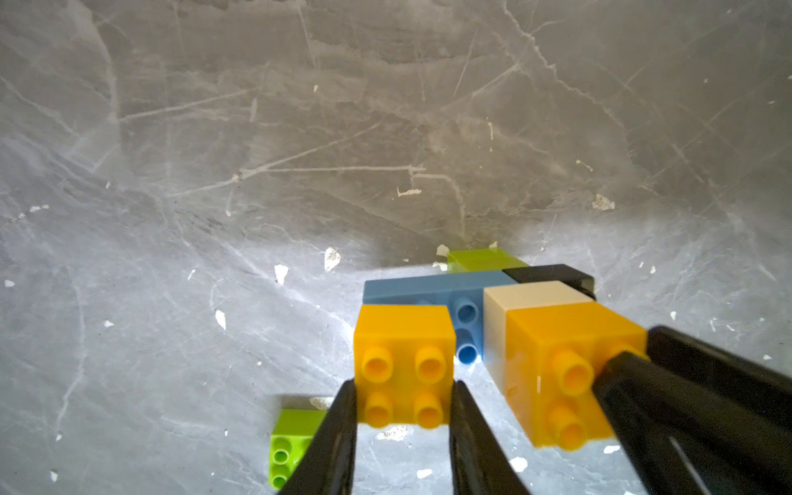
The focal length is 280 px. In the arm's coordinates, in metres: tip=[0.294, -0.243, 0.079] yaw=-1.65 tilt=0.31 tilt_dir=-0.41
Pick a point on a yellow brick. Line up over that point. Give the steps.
Yellow brick: pixel (405, 337)
Going straight down, the gripper lands at: (398, 396)
Offset right in the picture ≈ 0.001 m
Offset up in the picture ≈ 0.025 m
Picture right, in the arm's axes = (cos(yaw), sin(yaw)) = (cos(-1.65), sin(-1.65)) = (-0.079, -0.997)
Picture up, in the arm's axes = (-sin(yaw), cos(yaw)) = (0.997, -0.079)
Move = offset right · picture right + offset up · picture up = 0.001 · (-0.079, -0.997) + 0.025 · (0.997, -0.079) = (0.025, -0.003) m
Target = tip + move = (0.294, -0.243) + (0.025, -0.003) = (0.319, -0.246) m
Distance to move = √(0.025² + (-0.003)²) = 0.025 m
Lined up already (within 0.02 m)? 0.025 ≥ 0.02, so no
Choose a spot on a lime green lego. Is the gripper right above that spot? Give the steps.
Lime green lego: pixel (298, 423)
Going straight down, the gripper lands at: (398, 396)
Offset right in the picture ≈ -0.054 m
Offset up in the picture ≈ -0.063 m
Picture right, in the arm's axes = (cos(yaw), sin(yaw)) = (cos(-1.65), sin(-1.65)) = (-0.079, -0.997)
Picture up, in the arm's axes = (-sin(yaw), cos(yaw)) = (0.997, -0.079)
Move = offset right · picture right + offset up · picture up = -0.054 · (-0.079, -0.997) + (-0.063) · (0.997, -0.079) = (-0.059, 0.059) m
Target = tip + move = (0.294, -0.243) + (-0.059, 0.059) = (0.235, -0.184) m
Distance to move = √((-0.059)² + 0.059²) = 0.083 m
Lined up (within 0.02 m)? 0.083 ≥ 0.02, so no
